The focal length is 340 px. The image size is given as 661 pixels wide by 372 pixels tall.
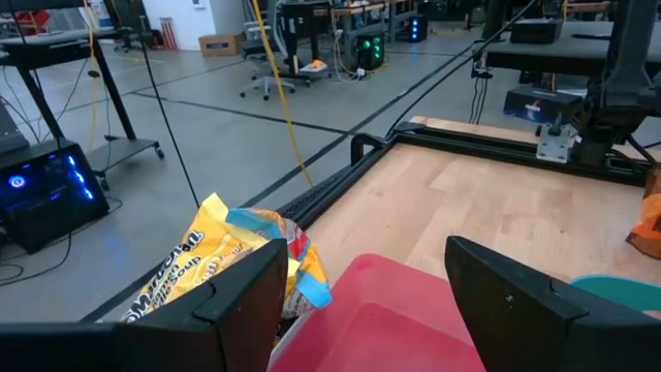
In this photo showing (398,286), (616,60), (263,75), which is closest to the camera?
(398,286)

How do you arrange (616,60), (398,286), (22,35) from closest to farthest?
1. (398,286)
2. (616,60)
3. (22,35)

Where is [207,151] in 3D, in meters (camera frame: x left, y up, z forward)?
(1.079, 0.325, 2.857)

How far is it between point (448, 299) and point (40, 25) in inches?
113.65

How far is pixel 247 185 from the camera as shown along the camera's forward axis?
2.342 metres

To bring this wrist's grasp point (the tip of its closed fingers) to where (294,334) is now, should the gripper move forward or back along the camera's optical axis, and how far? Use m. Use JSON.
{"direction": "forward", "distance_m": 0.175}

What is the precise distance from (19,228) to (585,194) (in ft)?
8.211

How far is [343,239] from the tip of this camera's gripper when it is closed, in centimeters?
38.7

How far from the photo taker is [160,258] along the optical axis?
5.765 feet

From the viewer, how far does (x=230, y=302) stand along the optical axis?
0.065 meters

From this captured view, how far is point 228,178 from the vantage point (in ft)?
8.029

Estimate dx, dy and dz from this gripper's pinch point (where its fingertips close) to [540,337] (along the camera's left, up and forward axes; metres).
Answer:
(-0.030, -0.009, -0.046)

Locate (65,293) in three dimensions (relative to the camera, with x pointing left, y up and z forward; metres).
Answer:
(1.281, -0.500, 1.583)

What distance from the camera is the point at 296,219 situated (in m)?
0.512

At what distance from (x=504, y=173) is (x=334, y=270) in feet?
1.295

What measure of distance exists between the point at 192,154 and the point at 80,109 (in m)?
2.042

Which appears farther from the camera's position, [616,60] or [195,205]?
[195,205]

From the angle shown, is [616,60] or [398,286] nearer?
[398,286]

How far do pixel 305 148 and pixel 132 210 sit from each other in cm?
133.8

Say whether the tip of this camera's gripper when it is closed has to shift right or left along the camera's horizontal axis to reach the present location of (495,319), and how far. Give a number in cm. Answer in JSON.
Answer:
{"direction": "right", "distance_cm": 2.8}

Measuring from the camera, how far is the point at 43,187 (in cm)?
188.6

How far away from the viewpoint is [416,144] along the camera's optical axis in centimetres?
74.6

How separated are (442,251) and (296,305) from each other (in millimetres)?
267

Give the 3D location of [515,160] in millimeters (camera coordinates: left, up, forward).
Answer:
(-357, 56, 650)

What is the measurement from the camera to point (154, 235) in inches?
76.10

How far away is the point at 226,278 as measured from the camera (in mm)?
76

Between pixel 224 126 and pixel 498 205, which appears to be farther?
pixel 224 126
